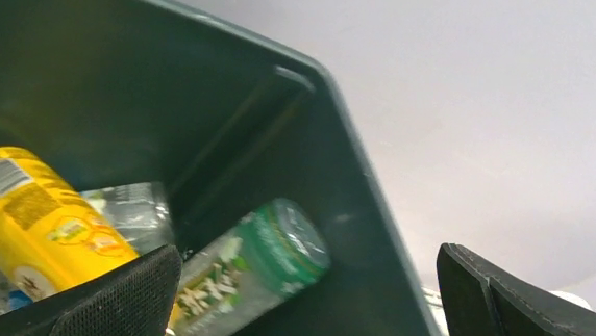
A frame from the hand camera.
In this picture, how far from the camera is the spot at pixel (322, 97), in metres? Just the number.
0.360

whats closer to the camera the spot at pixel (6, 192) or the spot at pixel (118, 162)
spot at pixel (6, 192)

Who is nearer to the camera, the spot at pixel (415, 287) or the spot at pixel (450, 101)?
spot at pixel (415, 287)

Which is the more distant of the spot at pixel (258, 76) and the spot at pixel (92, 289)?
spot at pixel (258, 76)

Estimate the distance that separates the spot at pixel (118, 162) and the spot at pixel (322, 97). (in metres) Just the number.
0.181

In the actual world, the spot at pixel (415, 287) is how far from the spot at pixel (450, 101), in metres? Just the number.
0.283

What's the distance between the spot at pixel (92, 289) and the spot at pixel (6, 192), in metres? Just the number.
0.236

